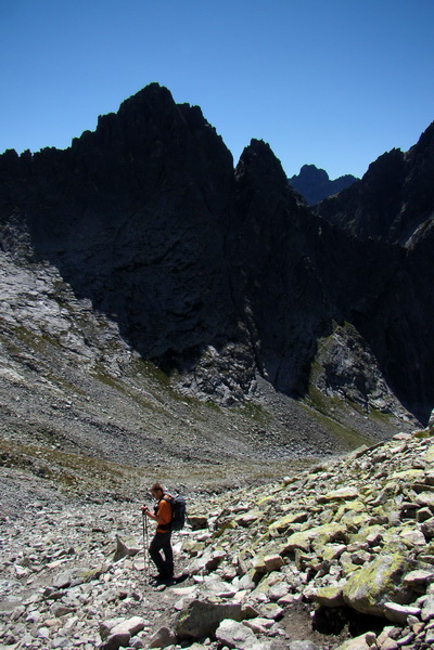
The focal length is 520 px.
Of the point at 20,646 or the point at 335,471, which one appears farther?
the point at 335,471

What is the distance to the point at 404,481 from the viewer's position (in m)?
17.7

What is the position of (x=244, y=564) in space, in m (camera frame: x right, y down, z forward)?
(0.79, 6.86, 14.72)

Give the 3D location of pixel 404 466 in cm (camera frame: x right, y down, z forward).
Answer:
(741, 560, 2042)

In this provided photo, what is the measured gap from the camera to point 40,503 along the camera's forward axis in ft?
112

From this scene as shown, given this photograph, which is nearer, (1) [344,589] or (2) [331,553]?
(1) [344,589]

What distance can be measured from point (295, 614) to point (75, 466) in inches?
1491

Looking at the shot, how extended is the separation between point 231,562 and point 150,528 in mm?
13683

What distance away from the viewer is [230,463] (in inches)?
2771

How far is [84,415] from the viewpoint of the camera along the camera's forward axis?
216 ft

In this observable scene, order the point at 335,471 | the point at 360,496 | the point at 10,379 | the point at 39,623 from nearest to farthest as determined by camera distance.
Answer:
the point at 39,623 < the point at 360,496 < the point at 335,471 < the point at 10,379

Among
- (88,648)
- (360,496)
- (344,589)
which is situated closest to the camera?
(344,589)

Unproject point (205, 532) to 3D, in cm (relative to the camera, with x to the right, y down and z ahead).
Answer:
(-49, 893, 2219)

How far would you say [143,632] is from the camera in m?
12.8

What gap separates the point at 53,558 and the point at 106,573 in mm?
5641

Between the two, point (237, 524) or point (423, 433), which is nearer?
point (237, 524)

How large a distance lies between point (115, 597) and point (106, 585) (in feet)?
5.38

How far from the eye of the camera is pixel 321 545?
13.9 metres

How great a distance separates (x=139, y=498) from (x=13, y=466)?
1023 cm

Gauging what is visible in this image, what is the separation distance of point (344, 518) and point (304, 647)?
611 cm

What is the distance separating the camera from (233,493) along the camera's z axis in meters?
40.5

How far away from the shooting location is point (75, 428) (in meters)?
60.6

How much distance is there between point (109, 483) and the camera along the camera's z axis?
44062 mm
